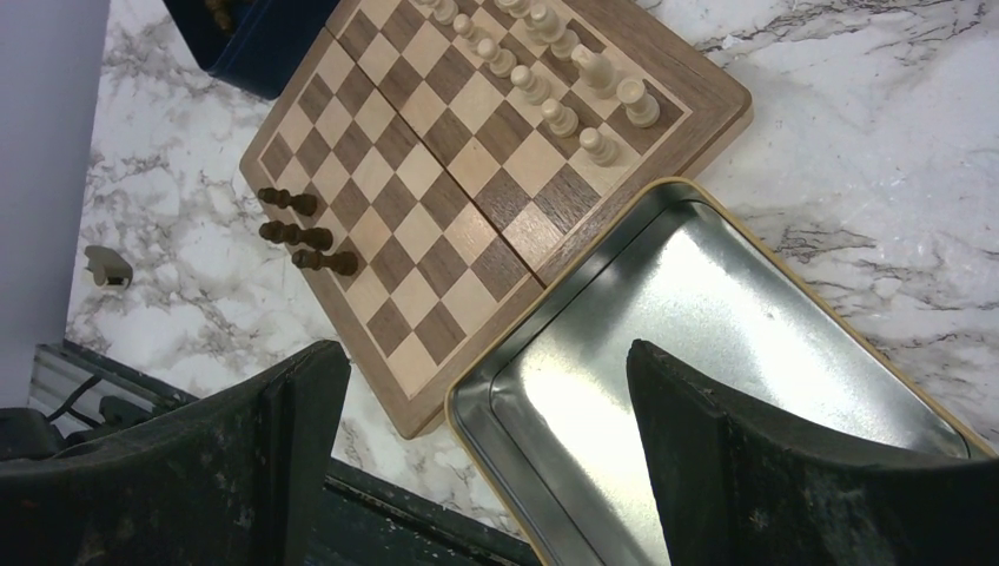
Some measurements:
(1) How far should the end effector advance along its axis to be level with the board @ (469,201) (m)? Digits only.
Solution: 0.168
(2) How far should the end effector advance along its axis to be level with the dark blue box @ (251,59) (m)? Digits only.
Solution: 0.330
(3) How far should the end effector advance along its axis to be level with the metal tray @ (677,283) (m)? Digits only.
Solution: 0.100
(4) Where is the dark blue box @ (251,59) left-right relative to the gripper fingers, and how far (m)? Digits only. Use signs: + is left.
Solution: +0.201
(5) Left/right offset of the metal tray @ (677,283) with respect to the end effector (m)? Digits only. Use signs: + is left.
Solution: -0.102
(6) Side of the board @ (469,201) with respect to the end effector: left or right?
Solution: left
